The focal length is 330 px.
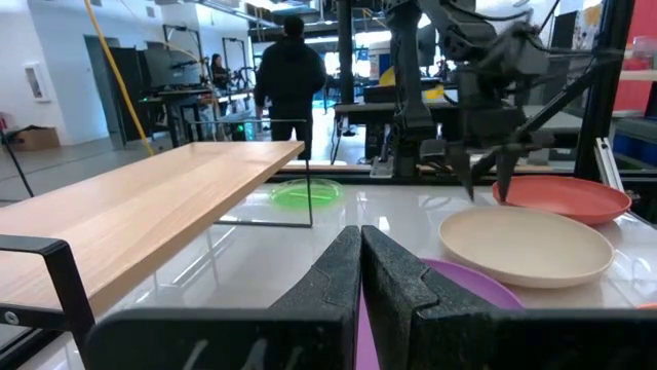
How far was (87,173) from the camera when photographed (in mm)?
3807

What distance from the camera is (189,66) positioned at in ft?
13.656

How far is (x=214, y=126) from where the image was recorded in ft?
14.293

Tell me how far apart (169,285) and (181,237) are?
24.7cm

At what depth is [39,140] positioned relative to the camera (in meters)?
4.857

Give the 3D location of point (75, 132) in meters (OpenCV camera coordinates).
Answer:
(-3.870, -0.844, 4.972)

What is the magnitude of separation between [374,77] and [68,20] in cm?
560.0

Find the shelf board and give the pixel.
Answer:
(133, 195)

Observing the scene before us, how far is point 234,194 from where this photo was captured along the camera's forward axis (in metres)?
0.304

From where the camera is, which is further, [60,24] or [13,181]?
[60,24]

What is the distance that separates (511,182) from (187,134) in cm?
411.6

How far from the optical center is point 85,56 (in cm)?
491.2

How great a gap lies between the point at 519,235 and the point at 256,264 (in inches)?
15.43

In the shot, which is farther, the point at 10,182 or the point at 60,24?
the point at 60,24

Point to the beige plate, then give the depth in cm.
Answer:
(527, 245), 47.2 cm

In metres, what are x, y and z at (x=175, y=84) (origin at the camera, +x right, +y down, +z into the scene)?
(-1.885, -1.244, 3.986)

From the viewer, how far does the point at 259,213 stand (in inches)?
24.96

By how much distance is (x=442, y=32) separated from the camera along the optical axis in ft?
1.673

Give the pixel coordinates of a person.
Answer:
(291, 71)
